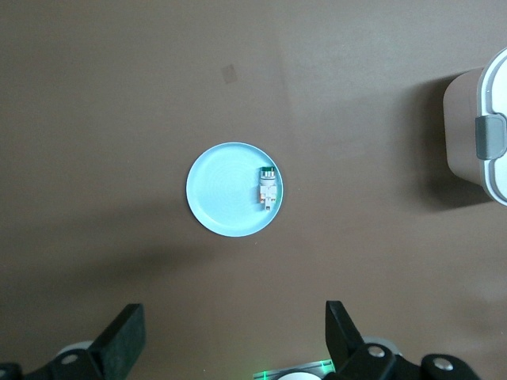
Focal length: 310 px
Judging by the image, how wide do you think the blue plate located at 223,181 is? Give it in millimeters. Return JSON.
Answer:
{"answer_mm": 185}
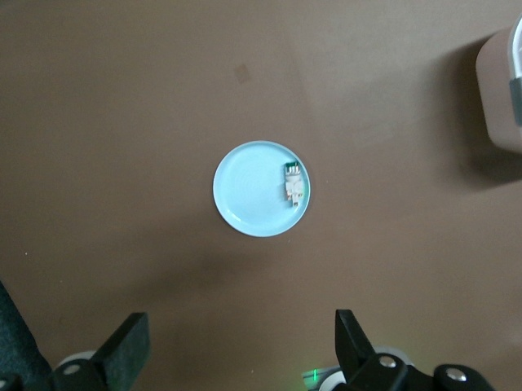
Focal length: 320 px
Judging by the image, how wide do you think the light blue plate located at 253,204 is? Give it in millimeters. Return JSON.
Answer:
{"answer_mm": 187}
